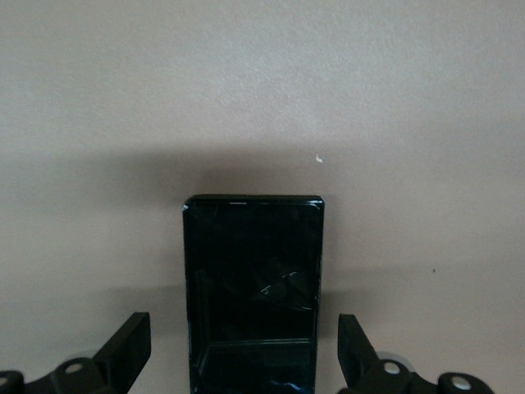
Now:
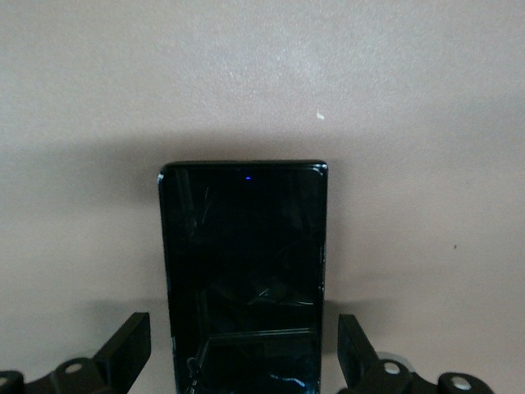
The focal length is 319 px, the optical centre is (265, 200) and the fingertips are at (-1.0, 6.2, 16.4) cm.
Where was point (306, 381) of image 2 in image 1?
[301, 385]
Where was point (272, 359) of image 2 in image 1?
[272, 368]
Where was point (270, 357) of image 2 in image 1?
[269, 366]
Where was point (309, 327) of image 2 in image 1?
[308, 338]
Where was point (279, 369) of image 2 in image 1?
[278, 374]
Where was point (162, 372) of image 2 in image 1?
[180, 358]
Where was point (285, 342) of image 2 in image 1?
[284, 353]
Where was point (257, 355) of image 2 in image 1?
[256, 364]
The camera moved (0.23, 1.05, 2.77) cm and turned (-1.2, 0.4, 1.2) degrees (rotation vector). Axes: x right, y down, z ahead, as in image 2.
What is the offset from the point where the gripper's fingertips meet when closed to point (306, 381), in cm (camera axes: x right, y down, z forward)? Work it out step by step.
Same point in image 1: (301, 385)
Lens distortion: small
With the camera's turn undone = (301, 385) rotated by (1.2, -0.4, -1.2) degrees = (302, 375)
Parallax in y = 375 - 381 = -6 px, too small to triangulate
Depth ≈ 15.1 cm
Right of the camera = (x - centre x) * depth / focal length = (306 - 265) * 15.1 / 319 = 1.9 cm
Down from the camera = (y - centre y) * depth / focal length = (381 - 200) * 15.1 / 319 = 8.6 cm
Offset = (right, down, depth) - fingertips = (1.9, 8.6, 15.1) - (-1.0, 6.2, 16.4) = (2.9, 2.4, -1.3) cm
Is that point where the fingertips would close? no
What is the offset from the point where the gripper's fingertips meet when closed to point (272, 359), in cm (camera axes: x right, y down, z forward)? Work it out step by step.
Same point in image 1: (272, 368)
Lens distortion: small
With the camera's turn undone = (272, 368) rotated by (1.2, -0.4, -1.2) degrees = (273, 359)
Parallax in x = 273 - 272 = 1 px, too small to triangulate
Depth ≈ 14.7 cm
Right of the camera = (x - centre x) * depth / focal length = (272 - 265) * 14.7 / 319 = 0.3 cm
Down from the camera = (y - centre y) * depth / focal length = (359 - 200) * 14.7 / 319 = 7.3 cm
Offset = (right, down, depth) - fingertips = (0.3, 7.3, 14.7) - (-1.0, 6.2, 16.4) = (1.3, 1.1, -1.7) cm
Is that point where the fingertips would close? maybe
